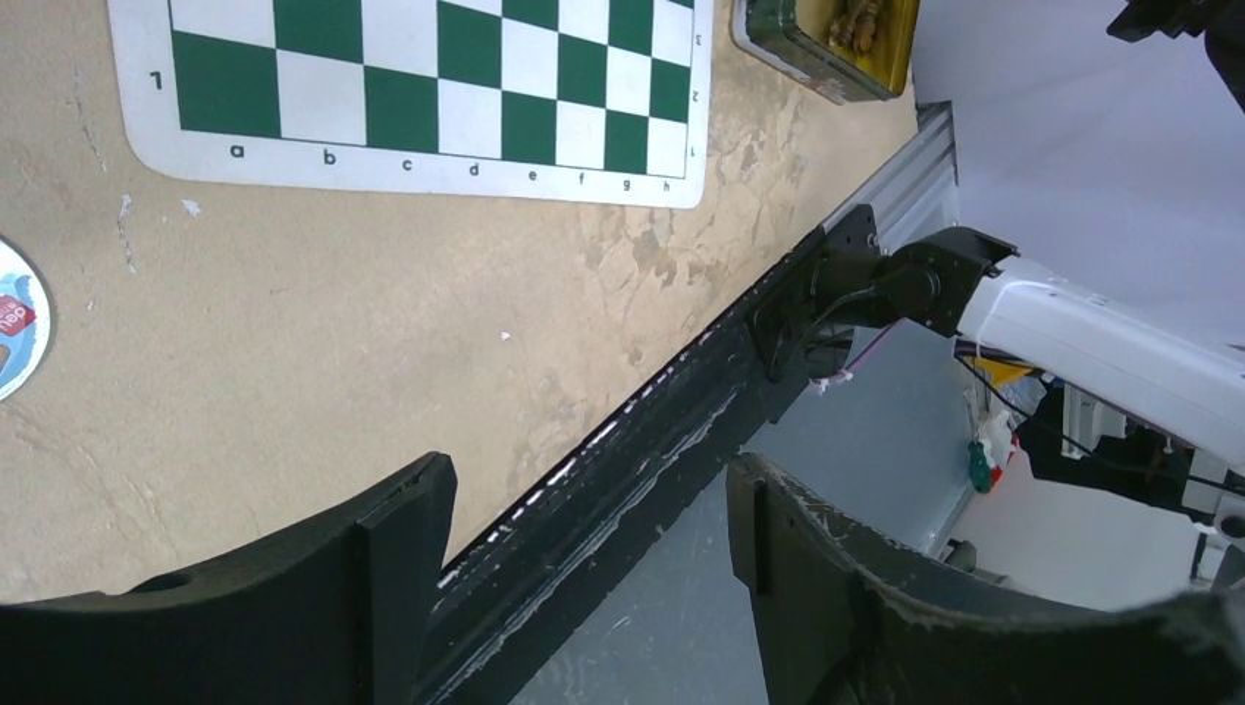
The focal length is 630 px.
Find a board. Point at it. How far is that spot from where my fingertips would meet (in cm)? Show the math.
Where the fingertips would meet: at (598, 465), depth: about 14.8 cm
Board: at (533, 99), depth: about 35.7 cm
Forward = object depth - fingertip depth = 35.7 - 14.8 = 20.9 cm
Right of the fingertips: about -4.8 cm
Down from the fingertips: about -17.2 cm
Straight-line distance = sqrt(forward^2 + right^2 + down^2) = sqrt(20.9^2 + (-4.8)^2 + (-17.2)^2) = 27.5 cm
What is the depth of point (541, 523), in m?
0.416
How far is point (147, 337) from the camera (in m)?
0.259
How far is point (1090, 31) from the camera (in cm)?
56.1
